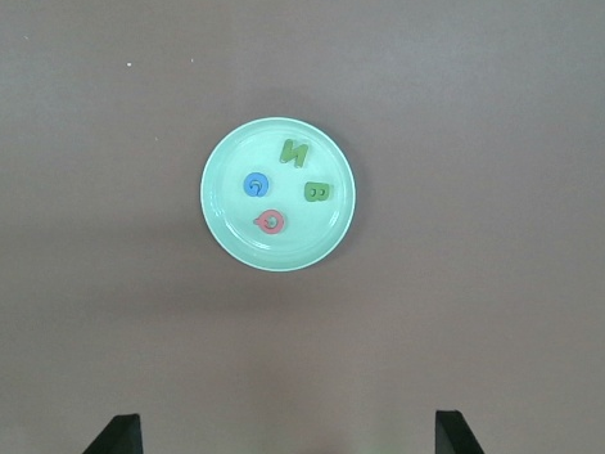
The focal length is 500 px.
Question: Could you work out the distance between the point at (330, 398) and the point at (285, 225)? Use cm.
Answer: 26.3 centimeters

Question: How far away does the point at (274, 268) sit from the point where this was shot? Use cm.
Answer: 66.2 centimeters

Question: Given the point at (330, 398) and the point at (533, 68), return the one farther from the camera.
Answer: the point at (330, 398)

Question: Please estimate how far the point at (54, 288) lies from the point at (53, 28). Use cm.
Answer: 34.7 centimeters

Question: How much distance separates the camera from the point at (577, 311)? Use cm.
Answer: 66.8 centimeters

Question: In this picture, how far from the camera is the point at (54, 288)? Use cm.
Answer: 71.2 centimeters

